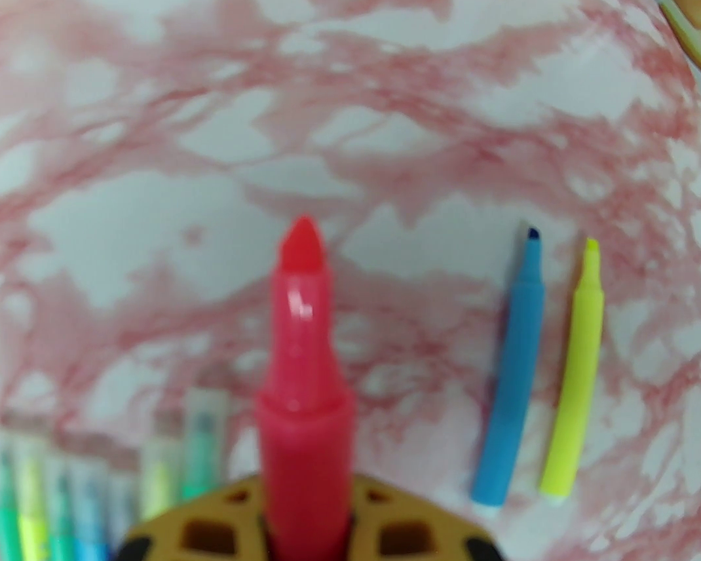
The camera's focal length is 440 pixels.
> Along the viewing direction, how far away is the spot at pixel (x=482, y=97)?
0.193 meters.
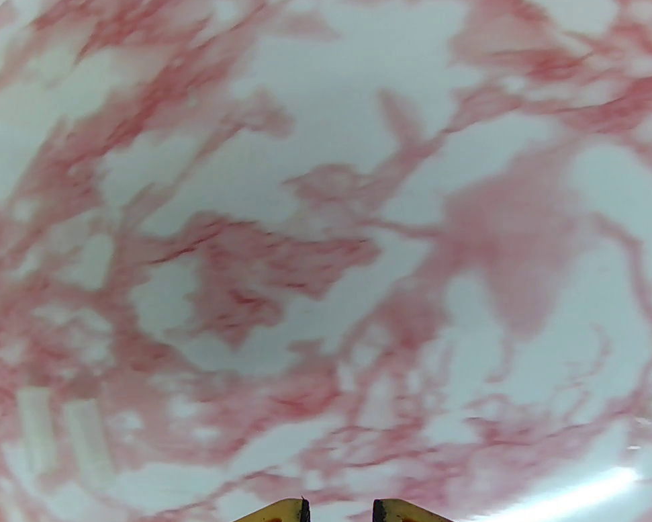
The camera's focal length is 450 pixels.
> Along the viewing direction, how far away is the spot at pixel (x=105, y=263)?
0.159 meters.
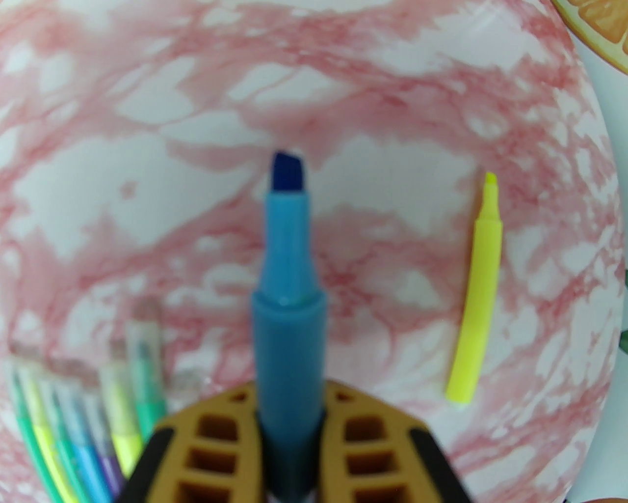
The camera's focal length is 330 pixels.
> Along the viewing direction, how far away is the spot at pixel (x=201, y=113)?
0.138 meters.
